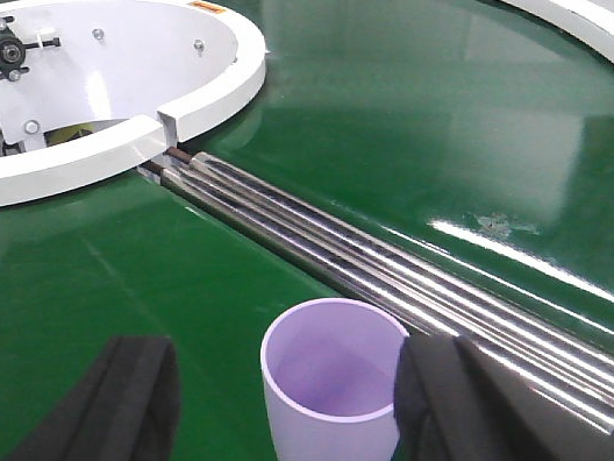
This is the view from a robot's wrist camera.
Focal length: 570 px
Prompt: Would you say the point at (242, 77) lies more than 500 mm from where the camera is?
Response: Yes.

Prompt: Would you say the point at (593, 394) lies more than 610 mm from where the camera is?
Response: No.

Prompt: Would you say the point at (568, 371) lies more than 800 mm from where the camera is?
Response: No.

